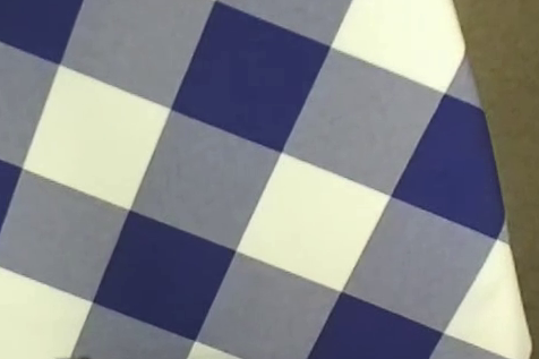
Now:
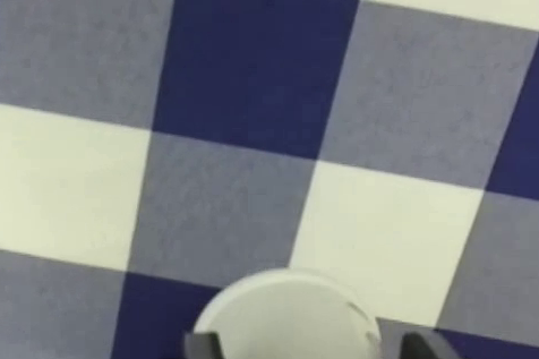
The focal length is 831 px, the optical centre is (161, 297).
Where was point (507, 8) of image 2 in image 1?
[322, 275]
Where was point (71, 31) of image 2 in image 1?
[54, 232]
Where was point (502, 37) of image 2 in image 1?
[317, 291]
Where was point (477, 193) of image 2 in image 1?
out of view
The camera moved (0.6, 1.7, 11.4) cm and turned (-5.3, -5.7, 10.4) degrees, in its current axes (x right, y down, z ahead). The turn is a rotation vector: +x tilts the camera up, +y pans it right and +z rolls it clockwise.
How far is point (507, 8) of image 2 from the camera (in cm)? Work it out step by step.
Match in image 1: (322, 275)
Lens distortion: small
Without the rotation = (322, 275) rotated by (5.3, 5.7, -10.4) degrees = (397, 159)
Shift in y = 159 - 8 = 151 px
Pixels from centre = 159 - 297 = -138 px
Depth = (focal length × move down - pixels from centre × move ahead) / shift = (831 × 1.7 - (-138) × 11.4) / 151 = (1412.7 - (-1573.2)) / 151 = 2985.9 / 151 = 19.8 cm
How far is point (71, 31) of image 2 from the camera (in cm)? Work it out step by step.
Match in image 1: (54, 232)
Lens distortion: small
Without the rotation = (54, 232) rotated by (5.3, 5.7, -10.4) degrees = (119, 168)
Shift in y = 168 - 31 = 137 px
Pixels from centre = 168 - 297 = -129 px
Depth = (focal length × move down - pixels from centre × move ahead) / shift = (831 × 1.7 - (-129) × 11.4) / 137 = (1412.7 - (-1470.6)) / 137 = 2883.3 / 137 = 21.0 cm
